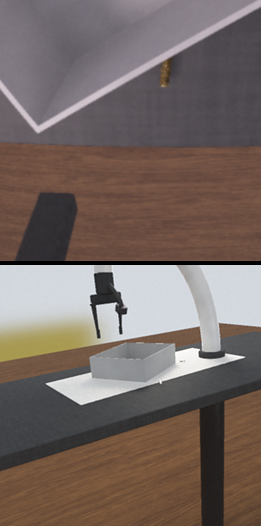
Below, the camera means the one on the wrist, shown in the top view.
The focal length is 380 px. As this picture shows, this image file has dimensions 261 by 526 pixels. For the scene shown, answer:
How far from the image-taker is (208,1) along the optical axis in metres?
0.129

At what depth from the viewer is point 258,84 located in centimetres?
18.8

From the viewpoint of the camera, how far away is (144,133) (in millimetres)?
210

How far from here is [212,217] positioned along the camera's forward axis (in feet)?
4.203

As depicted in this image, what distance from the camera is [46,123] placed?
13.3 cm

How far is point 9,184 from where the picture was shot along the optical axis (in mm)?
1281
